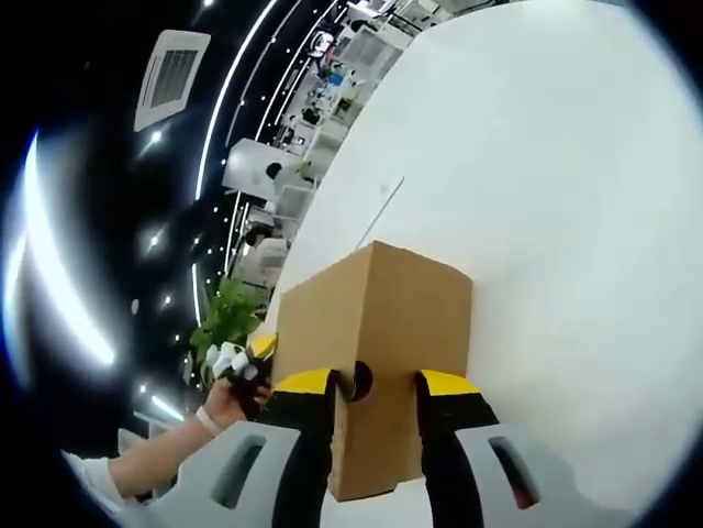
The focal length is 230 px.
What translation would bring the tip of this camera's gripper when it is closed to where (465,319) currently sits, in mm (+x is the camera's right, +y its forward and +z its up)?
(58, 21, 19)

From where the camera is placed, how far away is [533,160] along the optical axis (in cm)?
13.5

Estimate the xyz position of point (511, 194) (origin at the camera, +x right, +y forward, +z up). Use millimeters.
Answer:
(117, 154, 59)

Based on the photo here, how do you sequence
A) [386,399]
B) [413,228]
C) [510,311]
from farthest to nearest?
[413,228] → [510,311] → [386,399]

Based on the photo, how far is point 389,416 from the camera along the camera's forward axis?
0.333 feet

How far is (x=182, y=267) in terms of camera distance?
3.897 m

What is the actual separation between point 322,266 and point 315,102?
5.736 meters

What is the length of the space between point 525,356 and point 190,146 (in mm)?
4550

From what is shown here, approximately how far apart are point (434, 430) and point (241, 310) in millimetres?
744

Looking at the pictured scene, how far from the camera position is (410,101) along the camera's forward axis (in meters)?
0.367

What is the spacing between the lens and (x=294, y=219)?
260.6 cm

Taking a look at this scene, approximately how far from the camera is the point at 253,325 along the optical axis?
25.78 inches

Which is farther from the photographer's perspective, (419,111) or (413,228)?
(419,111)

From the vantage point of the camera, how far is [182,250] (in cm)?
375.6

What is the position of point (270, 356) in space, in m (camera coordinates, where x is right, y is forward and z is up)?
(-0.162, 0.345, -0.151)

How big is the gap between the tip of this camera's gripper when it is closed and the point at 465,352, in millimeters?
62

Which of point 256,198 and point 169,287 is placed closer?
point 169,287

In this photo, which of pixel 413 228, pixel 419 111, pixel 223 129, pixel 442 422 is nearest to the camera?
pixel 442 422

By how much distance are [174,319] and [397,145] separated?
575.6 cm

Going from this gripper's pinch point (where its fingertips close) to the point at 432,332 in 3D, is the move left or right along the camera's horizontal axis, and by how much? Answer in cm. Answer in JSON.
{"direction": "right", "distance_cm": 2.6}

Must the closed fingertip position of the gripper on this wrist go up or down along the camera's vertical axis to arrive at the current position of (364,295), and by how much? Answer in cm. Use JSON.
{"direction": "up", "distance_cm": 4.2}

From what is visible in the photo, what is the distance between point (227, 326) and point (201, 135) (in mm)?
4033

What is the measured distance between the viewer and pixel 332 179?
2.425 ft

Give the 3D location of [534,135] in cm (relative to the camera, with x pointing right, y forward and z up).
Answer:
(14.3, 13.4, 11.2)

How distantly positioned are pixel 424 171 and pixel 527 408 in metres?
0.277

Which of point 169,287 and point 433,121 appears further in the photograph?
point 169,287

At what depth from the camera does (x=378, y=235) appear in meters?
0.338
